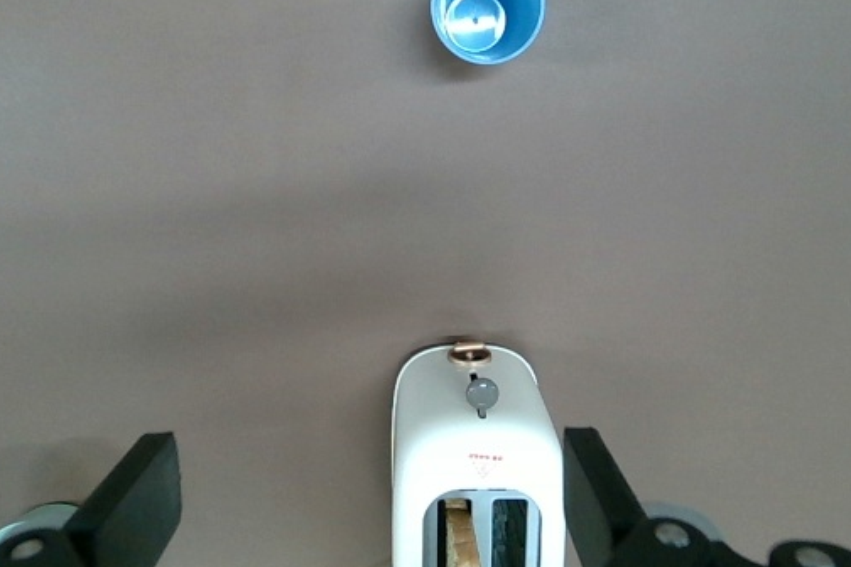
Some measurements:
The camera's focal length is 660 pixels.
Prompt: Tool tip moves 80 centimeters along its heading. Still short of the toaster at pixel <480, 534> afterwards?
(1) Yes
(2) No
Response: 2

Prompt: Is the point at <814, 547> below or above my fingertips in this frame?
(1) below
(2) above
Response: 1

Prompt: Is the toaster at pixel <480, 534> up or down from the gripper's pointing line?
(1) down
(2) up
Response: 1

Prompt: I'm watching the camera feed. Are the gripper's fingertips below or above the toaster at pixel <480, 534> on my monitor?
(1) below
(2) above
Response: 2

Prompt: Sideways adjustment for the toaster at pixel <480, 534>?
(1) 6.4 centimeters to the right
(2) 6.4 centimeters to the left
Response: 1

